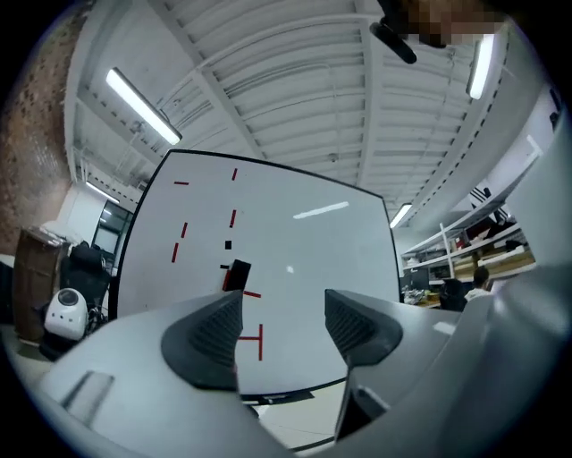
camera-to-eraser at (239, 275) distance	38.4 centimeters.
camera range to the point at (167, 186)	41.1 centimeters.
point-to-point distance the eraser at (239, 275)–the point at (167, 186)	43.7 centimeters.
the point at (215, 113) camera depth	125.2 centimeters.
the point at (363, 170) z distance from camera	184.0 centimeters.
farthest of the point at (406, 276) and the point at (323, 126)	The point at (406, 276).
